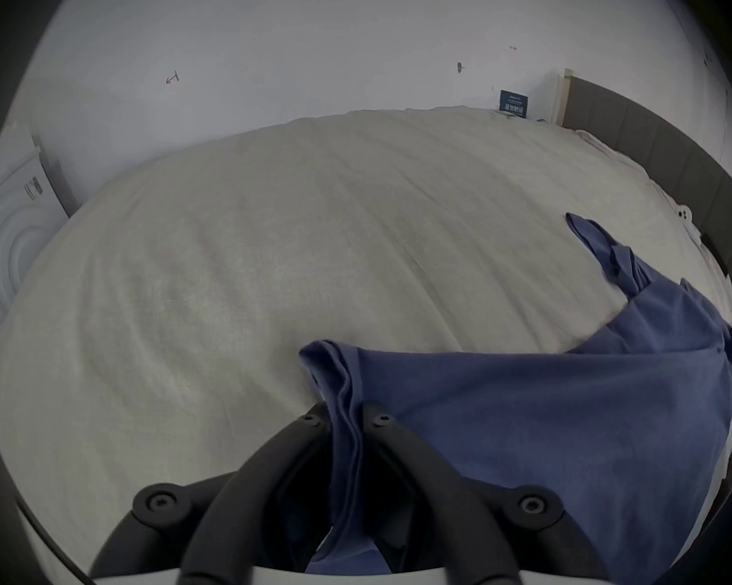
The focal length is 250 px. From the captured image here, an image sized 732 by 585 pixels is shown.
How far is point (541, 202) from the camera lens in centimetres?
24.7

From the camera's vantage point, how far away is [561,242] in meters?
0.198

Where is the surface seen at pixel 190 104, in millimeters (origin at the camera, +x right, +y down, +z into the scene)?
(-551, -614, 511)

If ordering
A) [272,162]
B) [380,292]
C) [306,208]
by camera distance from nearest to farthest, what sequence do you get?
1. [380,292]
2. [306,208]
3. [272,162]

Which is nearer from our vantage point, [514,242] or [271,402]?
[271,402]

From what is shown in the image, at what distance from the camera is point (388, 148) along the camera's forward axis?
0.338 metres

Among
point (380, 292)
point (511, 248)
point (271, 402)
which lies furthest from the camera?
point (511, 248)

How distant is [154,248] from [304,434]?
253 mm

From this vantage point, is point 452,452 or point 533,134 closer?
point 452,452

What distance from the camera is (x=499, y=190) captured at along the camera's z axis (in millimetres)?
257

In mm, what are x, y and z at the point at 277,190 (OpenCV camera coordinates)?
(-97, -115, 253)

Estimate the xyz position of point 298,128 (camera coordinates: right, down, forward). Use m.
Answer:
(-0.152, -0.387, 0.488)

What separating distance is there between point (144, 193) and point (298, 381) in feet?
1.590

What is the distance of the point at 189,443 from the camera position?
0.303 ft

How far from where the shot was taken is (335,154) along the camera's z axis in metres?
0.325

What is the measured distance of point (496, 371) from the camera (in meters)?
0.111

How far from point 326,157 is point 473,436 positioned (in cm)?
35.4

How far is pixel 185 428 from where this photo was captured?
0.318 ft

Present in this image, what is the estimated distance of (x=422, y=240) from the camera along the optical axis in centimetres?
18.9

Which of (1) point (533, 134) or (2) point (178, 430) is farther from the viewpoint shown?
(1) point (533, 134)

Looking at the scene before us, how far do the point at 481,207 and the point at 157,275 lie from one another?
31.3 cm

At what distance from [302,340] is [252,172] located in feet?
0.927
